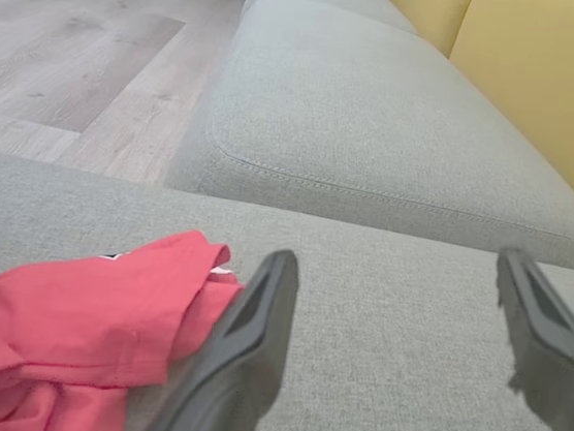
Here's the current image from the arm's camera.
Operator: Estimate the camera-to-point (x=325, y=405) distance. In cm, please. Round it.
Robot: 23 centimeters
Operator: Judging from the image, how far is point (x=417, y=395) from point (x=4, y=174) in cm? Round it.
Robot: 30 centimeters
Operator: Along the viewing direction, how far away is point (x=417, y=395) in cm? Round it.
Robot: 24 centimeters
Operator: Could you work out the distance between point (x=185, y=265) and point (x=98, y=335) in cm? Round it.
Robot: 5 centimeters
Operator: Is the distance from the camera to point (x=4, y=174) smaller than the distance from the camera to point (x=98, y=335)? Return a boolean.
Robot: False
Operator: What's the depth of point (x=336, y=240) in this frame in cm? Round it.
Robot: 38 centimeters
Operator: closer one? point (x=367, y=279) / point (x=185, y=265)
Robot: Point (x=185, y=265)
